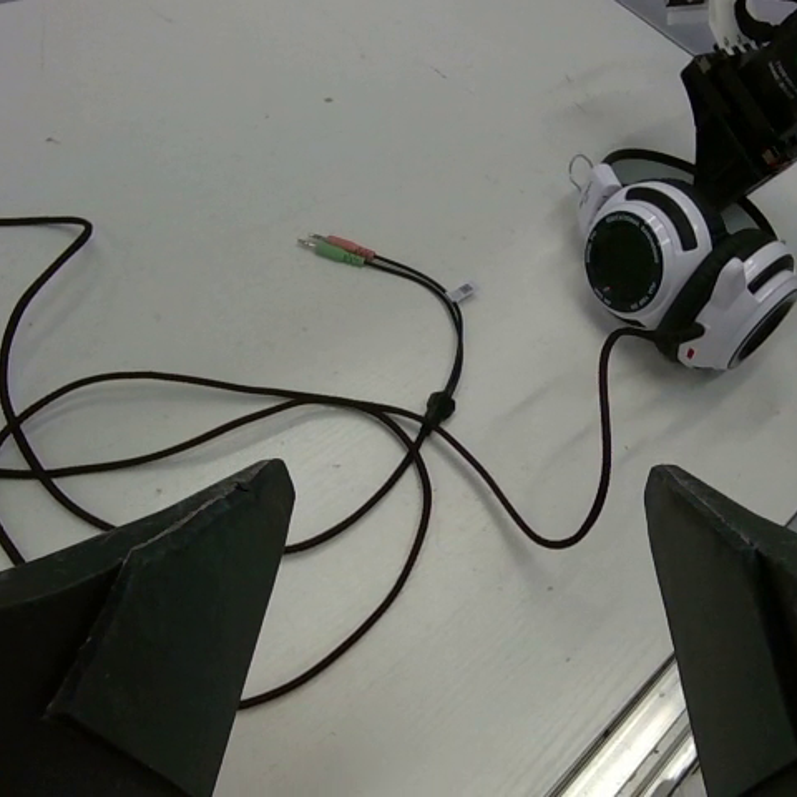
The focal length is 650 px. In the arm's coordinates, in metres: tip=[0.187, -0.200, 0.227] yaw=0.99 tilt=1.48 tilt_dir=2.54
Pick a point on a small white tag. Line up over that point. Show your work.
Small white tag: at (462, 291)
Going straight down, the gripper lands at: (390, 674)
Error right in the image ≈ 0.028 m
Error up in the image ≈ 0.251 m
Image right, in the arm's axes = (cos(yaw), sin(yaw)) = (cos(0.99), sin(0.99)) = (0.549, 0.836)
Image up, in the arm's axes = (-sin(yaw), cos(yaw)) = (-0.836, 0.549)
Move = error right × image right + error up × image up = 0.028 × (0.549, 0.836) + 0.251 × (-0.836, 0.549) = (-0.194, 0.161) m
Goal = tip + move = (0.187, -0.200) + (-0.194, 0.161) = (-0.007, -0.039) m
Distance to move = √((-0.194)² + 0.161²) = 0.252 m
Lined up already (within 0.02 m)? 0.252 ≥ 0.02, so no
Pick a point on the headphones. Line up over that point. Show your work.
Headphones: at (706, 286)
Going straight down, the gripper lands at: (390, 674)
Error right in the image ≈ 0.166 m
Error up in the image ≈ 0.212 m
Image right, in the arm's axes = (cos(yaw), sin(yaw)) = (cos(0.99), sin(0.99)) = (0.549, 0.836)
Image up, in the arm's axes = (-sin(yaw), cos(yaw)) = (-0.836, 0.549)
Move = error right × image right + error up × image up = 0.166 × (0.549, 0.836) + 0.212 × (-0.836, 0.549) = (-0.086, 0.255) m
Goal = tip + move = (0.187, -0.200) + (-0.086, 0.255) = (0.101, 0.055) m
Distance to move = √((-0.086)² + 0.255²) = 0.269 m
Lined up already (within 0.02 m)? 0.269 ≥ 0.02, so no
